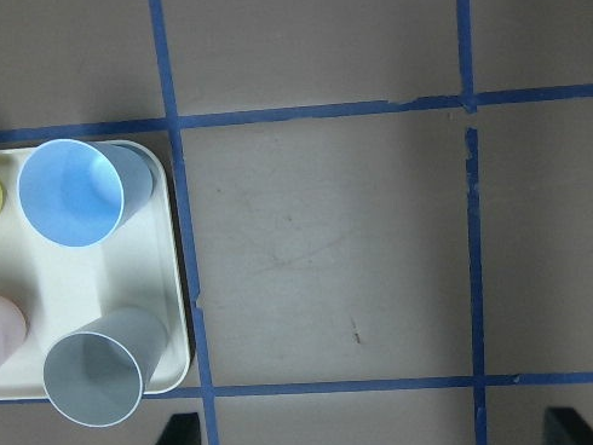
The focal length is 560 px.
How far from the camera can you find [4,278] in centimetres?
50.0

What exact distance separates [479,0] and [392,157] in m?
0.134

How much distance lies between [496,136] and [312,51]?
0.158 meters

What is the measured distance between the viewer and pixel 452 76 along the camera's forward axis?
42.4cm

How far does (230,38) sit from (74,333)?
9.96 inches

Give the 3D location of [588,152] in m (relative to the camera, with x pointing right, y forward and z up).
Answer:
(0.228, 0.424, 0.054)

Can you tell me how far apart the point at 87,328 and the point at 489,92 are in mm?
356

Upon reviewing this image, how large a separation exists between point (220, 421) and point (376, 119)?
0.299 metres

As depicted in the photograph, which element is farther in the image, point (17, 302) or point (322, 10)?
point (17, 302)

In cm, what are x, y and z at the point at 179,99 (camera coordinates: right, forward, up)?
(-9.3, 45.2, 9.8)

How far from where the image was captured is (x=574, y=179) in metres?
0.429

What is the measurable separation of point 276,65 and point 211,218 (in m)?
0.135

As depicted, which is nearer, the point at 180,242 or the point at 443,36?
the point at 443,36

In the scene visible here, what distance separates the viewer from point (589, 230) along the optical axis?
0.436 metres

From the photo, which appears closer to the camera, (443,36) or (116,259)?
(443,36)

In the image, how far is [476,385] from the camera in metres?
0.474

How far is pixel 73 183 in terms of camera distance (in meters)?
0.437

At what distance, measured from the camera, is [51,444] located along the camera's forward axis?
0.531 metres

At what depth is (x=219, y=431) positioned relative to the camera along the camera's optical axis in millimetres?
510

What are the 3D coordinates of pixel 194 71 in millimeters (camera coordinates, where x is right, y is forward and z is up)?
(-81, 446, 119)

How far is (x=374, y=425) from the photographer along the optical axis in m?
0.492
